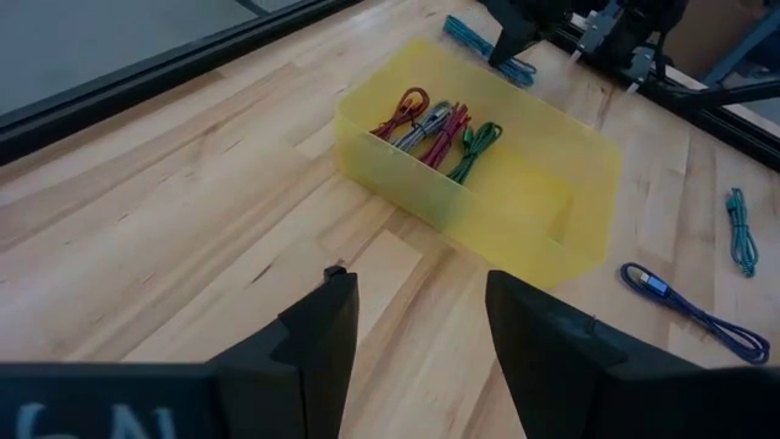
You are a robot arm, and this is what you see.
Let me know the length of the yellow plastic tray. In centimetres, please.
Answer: 26.0
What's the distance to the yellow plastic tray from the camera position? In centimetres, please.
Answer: 46.4
